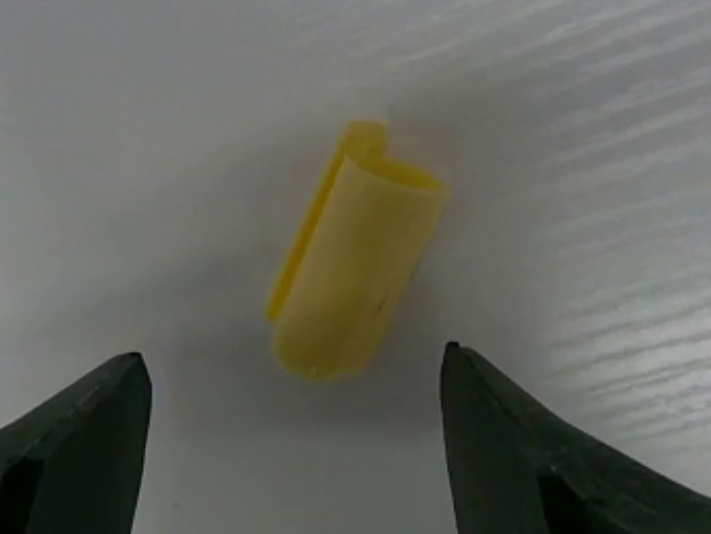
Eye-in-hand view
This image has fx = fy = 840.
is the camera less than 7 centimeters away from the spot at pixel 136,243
Nope.
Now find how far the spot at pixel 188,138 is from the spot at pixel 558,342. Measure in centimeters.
Roughly 8.1 centimeters.
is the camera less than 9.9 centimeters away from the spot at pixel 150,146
Nope.
